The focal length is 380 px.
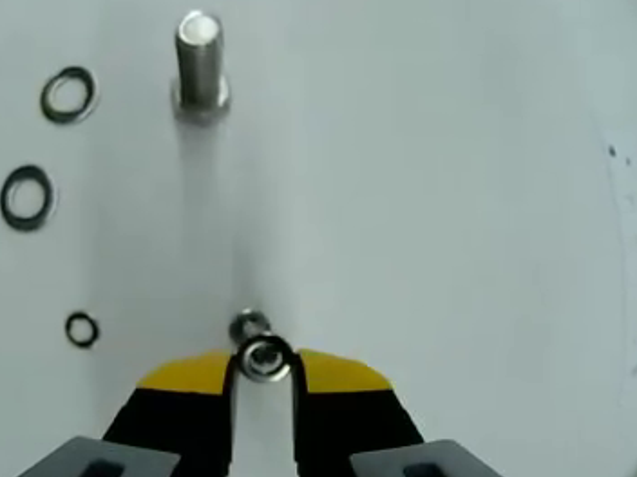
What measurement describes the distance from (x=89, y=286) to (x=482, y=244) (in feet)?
0.717

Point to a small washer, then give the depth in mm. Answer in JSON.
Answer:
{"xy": [265, 358], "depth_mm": 123}

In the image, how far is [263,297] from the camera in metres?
0.184

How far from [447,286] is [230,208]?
12.8 cm

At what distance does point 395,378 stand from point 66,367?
17.1 centimetres

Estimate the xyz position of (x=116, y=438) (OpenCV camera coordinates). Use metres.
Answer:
(-0.039, 0.043, 0.063)

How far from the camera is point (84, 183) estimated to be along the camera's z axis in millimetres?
163

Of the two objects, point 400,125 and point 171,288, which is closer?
point 171,288

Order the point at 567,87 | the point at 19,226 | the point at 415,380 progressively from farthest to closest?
the point at 567,87 > the point at 415,380 > the point at 19,226

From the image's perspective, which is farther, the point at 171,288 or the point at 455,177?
the point at 455,177

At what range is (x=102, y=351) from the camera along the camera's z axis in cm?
16.0

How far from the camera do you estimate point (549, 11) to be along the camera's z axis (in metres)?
0.277

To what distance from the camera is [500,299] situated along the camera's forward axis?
0.731 feet

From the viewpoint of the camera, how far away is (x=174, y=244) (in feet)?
0.571

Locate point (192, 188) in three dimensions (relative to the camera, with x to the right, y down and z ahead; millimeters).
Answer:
(-61, -24, 178)

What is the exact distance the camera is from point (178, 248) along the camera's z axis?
17.5cm

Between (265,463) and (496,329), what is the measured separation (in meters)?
0.155

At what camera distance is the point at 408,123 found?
214mm
